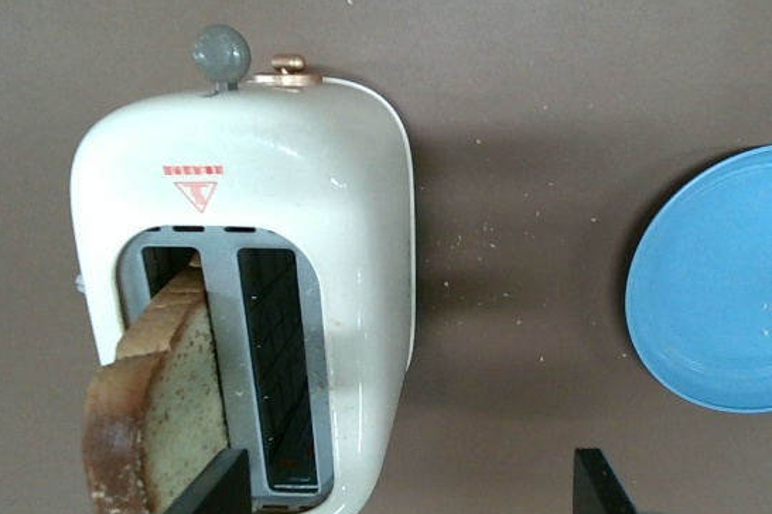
From the jaws, how far left or right is the slice? Answer: left by 9.6 centimetres
Could you estimate how far the blue plate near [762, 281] is from the fingertips of the gripper? Answer: 32.9 centimetres
How far is the toaster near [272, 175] from the end effector fingertips? Answer: 12.2 centimetres
